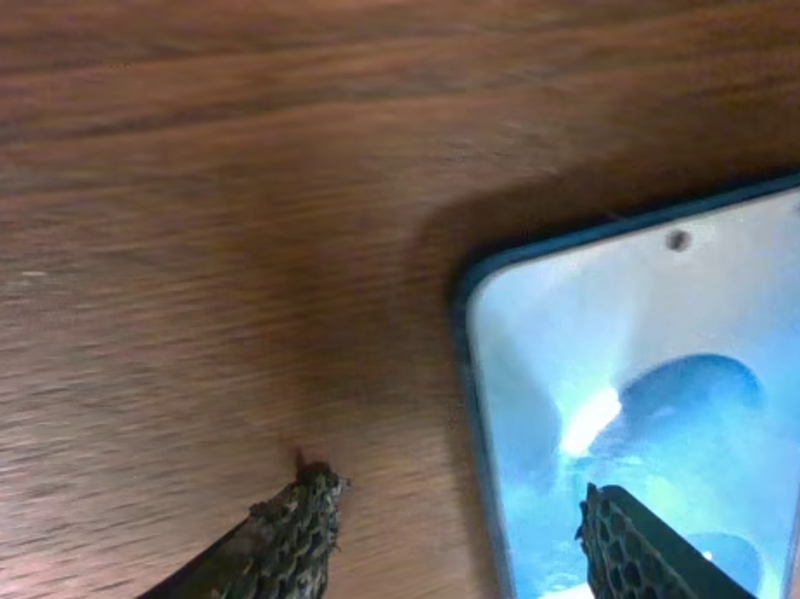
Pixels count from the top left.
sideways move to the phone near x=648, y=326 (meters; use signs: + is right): 0.03
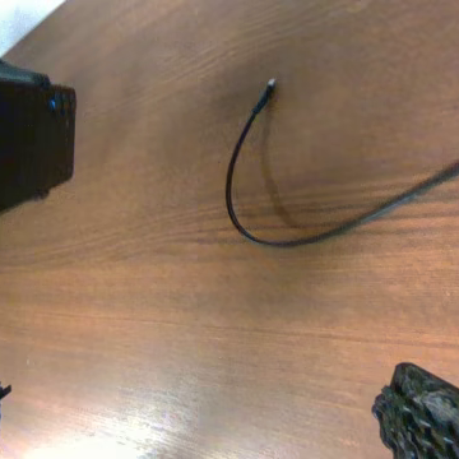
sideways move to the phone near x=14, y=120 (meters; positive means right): -0.11
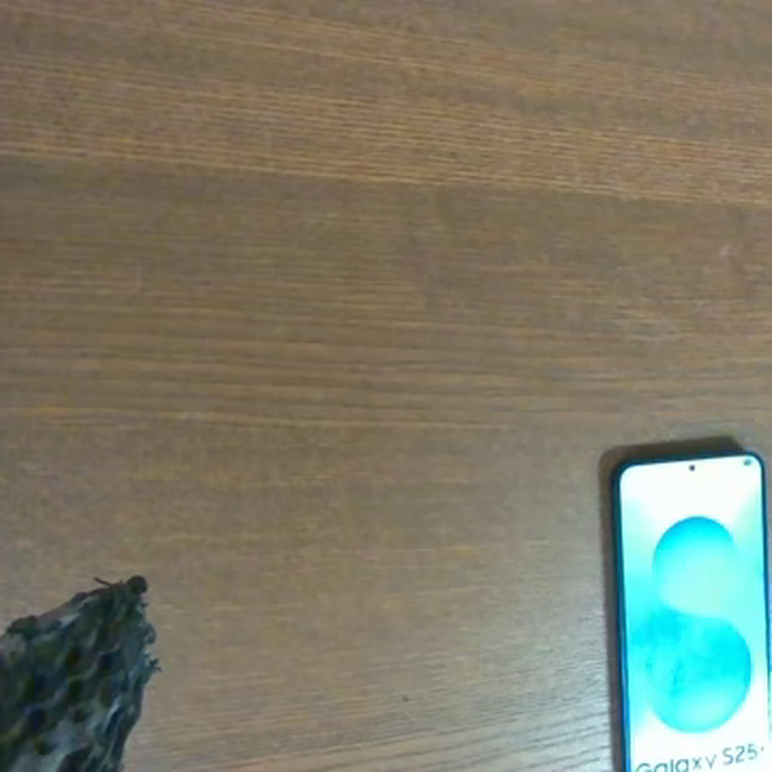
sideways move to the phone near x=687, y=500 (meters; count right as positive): 0.10
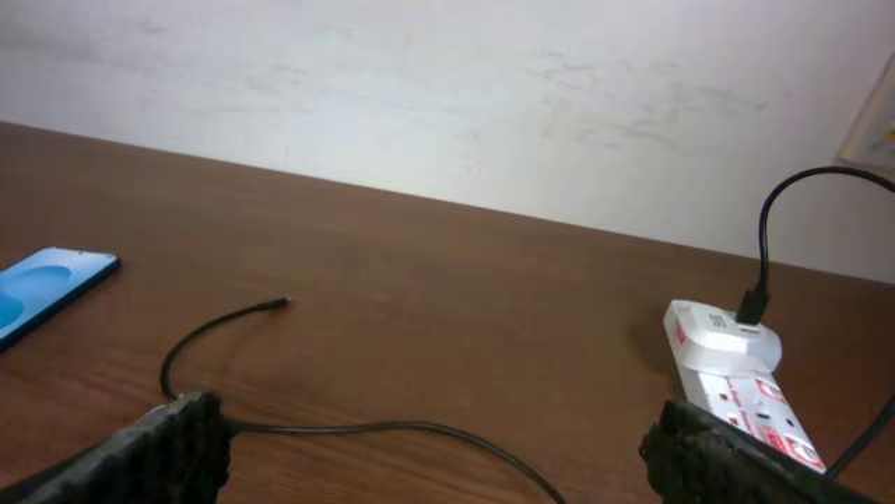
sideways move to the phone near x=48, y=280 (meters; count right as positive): -0.33
